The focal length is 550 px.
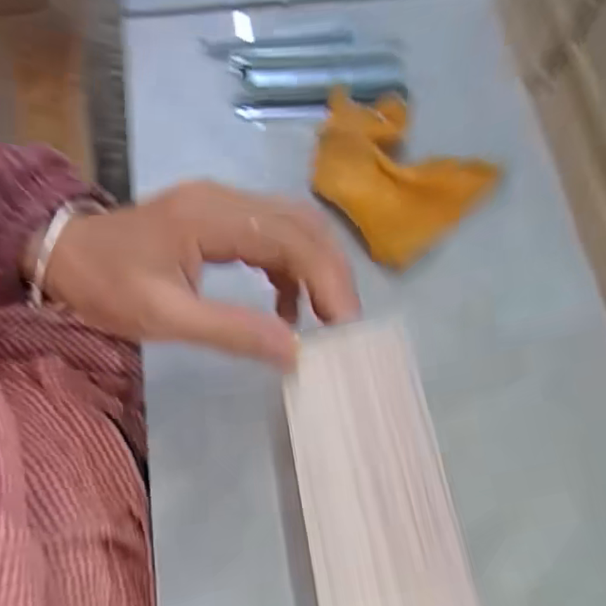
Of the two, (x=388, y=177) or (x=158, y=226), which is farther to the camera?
(x=388, y=177)

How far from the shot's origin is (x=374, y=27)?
1.478 ft

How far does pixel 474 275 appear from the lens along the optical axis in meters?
0.364

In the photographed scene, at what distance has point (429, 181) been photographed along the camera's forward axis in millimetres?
366

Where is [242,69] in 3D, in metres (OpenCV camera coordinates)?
(-0.046, -0.177, 0.422)

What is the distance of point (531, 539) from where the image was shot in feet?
0.999

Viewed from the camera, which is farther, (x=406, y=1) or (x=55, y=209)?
(x=406, y=1)

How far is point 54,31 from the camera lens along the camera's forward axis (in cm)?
72.1

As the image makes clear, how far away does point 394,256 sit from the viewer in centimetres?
35.9

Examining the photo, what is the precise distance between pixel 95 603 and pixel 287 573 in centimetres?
9.6

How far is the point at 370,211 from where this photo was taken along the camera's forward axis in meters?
0.357

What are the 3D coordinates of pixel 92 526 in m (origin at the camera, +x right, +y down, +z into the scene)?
(-0.101, 0.107, 0.265)

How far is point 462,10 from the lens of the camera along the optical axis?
438mm

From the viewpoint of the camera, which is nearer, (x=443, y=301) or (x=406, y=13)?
(x=443, y=301)

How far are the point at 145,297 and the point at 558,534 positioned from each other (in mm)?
253

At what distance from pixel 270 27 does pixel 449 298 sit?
266 mm

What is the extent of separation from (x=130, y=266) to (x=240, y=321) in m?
0.048

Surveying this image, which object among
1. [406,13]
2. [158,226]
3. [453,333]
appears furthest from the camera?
[406,13]

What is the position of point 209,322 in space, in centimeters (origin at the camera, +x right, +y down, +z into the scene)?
(-3.7, 0.8, 22.1)

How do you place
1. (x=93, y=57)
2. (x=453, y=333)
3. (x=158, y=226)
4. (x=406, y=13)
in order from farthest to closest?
(x=93, y=57) > (x=406, y=13) > (x=453, y=333) > (x=158, y=226)

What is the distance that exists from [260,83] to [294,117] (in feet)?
0.118

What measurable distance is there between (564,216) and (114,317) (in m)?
0.306

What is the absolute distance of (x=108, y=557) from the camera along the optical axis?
0.271 metres
